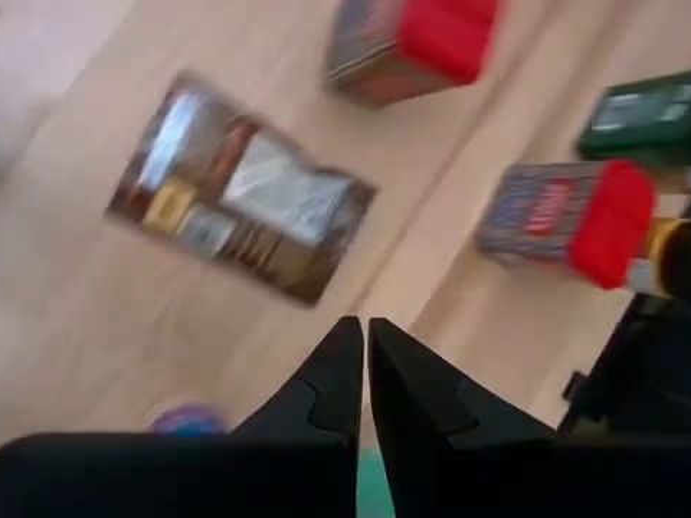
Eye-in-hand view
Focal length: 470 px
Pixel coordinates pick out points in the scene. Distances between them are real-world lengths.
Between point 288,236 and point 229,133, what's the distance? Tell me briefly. Just about 6.1 centimetres.
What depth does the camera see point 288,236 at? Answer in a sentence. Point 288,236 sits about 24.8 centimetres away.
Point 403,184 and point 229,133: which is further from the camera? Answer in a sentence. That's point 403,184.
